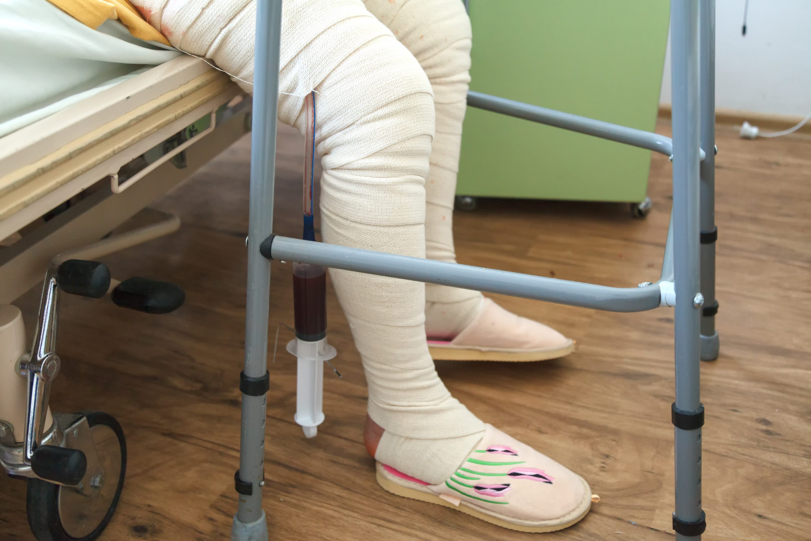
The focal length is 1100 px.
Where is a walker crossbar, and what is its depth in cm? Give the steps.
Position in the image: (465, 274)
Edge pixels: (260, 248), (659, 303)
Apparent size = sqrt((659 - 260)^2 + (303 - 248)^2) = 403 px
True size ≈ 38.3 cm
Depth = focal length * true size / apparent size = 1100 * 38.3 / 403 = 104.5 cm
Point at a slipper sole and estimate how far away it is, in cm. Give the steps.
Position in the image: (495, 354)
Edge pixels: (428, 350), (571, 352)
Apparent size = sqrt((571 - 428)^2 + (352 - 350)^2) = 143 px
True size ≈ 19.3 cm
Depth = focal length * true size / apparent size = 1100 * 19.3 / 143 = 148.5 cm
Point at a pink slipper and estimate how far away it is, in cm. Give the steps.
Position in the image: (503, 486)
Edge pixels: (377, 473), (598, 497)
Apparent size = sqrt((598 - 377)^2 + (497 - 473)^2) = 222 px
True size ≈ 25.3 cm
Depth = focal length * true size / apparent size = 1100 * 25.3 / 222 = 125.4 cm
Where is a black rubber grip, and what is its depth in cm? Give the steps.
Position in the image: (148, 295)
Edge pixels: (111, 293), (185, 298)
Apparent size = sqrt((185 - 111)^2 + (298 - 293)^2) = 74 px
True size ≈ 7.7 cm
Depth = focal length * true size / apparent size = 1100 * 7.7 / 74 = 114.5 cm
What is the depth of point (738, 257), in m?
1.85
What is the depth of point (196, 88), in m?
1.18
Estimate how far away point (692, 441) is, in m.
1.06
